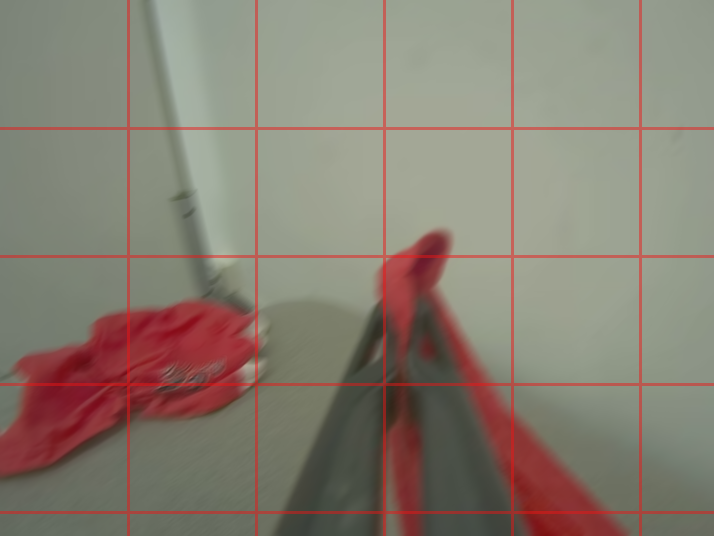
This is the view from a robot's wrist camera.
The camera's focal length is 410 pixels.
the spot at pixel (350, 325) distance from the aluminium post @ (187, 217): 66.2 centimetres
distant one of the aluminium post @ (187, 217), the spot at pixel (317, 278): The aluminium post @ (187, 217)
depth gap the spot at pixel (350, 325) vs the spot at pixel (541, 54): 12.9 centimetres
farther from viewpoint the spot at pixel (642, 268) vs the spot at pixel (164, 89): The spot at pixel (164, 89)
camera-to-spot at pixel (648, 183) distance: 35.3 centimetres
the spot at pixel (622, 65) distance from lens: 35.0 centimetres
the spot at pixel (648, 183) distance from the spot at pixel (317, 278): 62.7 centimetres
